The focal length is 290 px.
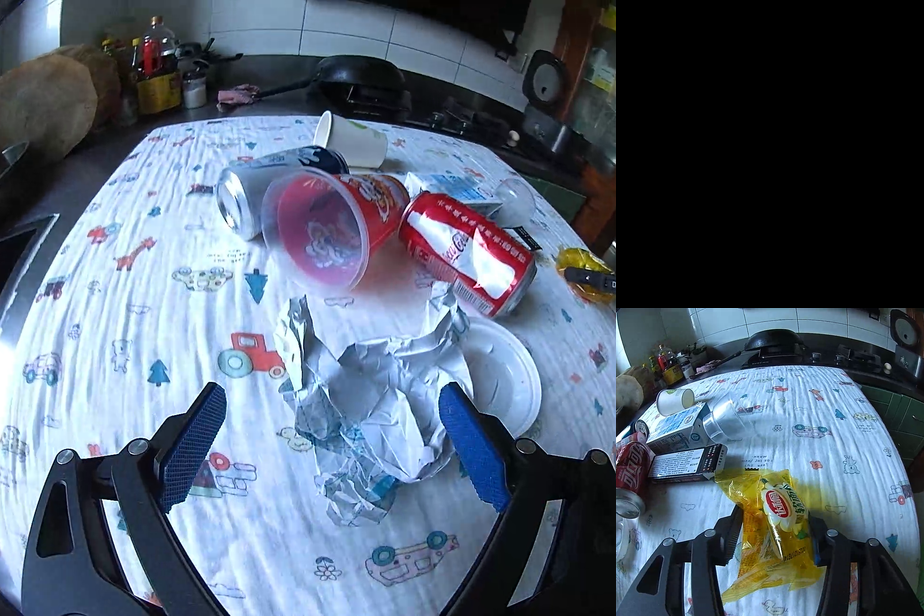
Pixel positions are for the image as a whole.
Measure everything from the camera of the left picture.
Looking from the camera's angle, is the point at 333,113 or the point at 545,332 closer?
the point at 545,332

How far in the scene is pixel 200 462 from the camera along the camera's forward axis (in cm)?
8.3

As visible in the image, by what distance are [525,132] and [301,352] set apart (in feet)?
4.333

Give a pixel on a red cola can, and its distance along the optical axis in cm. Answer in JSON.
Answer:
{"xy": [469, 251], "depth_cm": 18.6}

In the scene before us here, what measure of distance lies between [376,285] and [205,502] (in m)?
0.194

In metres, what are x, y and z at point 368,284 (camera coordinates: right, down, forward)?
(0.048, -0.019, 0.227)

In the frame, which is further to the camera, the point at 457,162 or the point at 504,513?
the point at 457,162

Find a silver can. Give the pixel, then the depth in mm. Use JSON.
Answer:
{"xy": [241, 199], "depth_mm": 205}

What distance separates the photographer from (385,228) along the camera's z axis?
7.79 inches

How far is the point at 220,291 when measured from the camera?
0.214 meters

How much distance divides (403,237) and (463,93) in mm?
1212

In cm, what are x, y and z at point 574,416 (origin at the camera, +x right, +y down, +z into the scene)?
(21.9, 9.3, 15.4)

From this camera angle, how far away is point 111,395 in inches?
6.12

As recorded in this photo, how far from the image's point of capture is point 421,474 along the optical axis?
0.108m

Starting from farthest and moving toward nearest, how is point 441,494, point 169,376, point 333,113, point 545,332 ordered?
point 333,113 → point 545,332 → point 169,376 → point 441,494

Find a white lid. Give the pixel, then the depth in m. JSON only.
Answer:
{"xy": [505, 375], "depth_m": 0.175}

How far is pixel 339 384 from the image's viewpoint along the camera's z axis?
0.404 ft

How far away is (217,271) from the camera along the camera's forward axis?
226 millimetres

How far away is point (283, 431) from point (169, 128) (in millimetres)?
587

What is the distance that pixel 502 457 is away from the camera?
0.191ft

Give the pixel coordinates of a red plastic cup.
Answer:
(327, 228)

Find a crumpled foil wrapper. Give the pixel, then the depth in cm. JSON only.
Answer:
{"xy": [369, 394], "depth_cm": 13.3}
